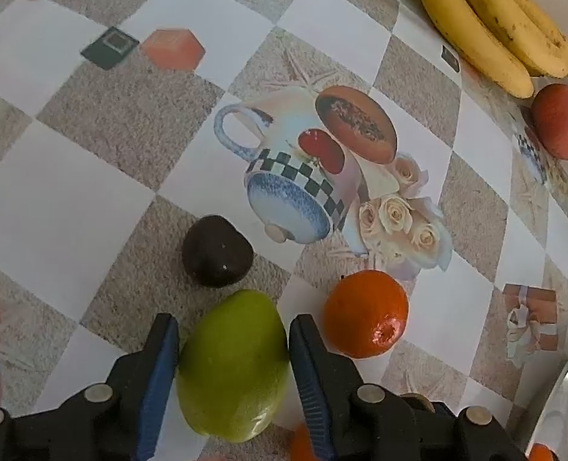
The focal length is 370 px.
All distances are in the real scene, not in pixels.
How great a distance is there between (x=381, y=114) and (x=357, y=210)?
0.065 m

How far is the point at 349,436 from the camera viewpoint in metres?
0.073

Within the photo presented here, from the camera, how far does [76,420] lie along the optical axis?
2.43 inches

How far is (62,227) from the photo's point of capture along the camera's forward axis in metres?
0.128

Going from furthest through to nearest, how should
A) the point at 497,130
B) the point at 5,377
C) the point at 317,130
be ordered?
the point at 497,130 → the point at 317,130 → the point at 5,377

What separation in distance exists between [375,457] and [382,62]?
22.3 cm

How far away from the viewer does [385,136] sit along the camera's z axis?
20.3cm

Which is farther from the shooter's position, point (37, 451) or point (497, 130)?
point (497, 130)

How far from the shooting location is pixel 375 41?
0.221 meters

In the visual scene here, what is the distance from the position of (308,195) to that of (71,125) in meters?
0.113

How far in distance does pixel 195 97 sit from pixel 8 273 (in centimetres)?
11.5

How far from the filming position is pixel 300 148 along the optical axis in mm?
179

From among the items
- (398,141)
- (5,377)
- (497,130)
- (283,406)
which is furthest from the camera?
(497,130)

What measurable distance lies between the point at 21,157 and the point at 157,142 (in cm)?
6.1

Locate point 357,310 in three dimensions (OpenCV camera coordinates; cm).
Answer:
(2.9, 3.1, 14.1)

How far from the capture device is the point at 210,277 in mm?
132

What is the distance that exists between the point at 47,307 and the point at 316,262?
117 mm

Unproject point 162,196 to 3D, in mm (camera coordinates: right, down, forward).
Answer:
(-50, -14, 147)

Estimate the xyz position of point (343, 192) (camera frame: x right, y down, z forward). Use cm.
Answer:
(3.0, -1.9, 18.3)

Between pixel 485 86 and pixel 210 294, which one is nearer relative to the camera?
pixel 210 294

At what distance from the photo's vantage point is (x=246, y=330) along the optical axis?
11.6 centimetres

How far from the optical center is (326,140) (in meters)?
0.187

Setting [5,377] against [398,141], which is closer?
[5,377]
